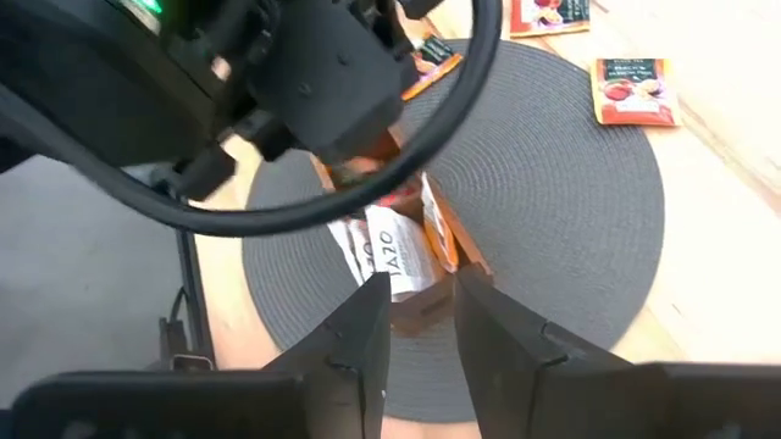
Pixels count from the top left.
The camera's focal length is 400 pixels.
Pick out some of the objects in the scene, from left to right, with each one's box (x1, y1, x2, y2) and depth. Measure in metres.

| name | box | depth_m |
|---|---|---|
| round gray placemat | [243, 43, 664, 422] | 0.317 |
| wooden box | [312, 133, 492, 337] | 0.271 |
| orange tea packet | [421, 173, 459, 273] | 0.274 |
| orange tea packet | [592, 59, 681, 126] | 0.340 |

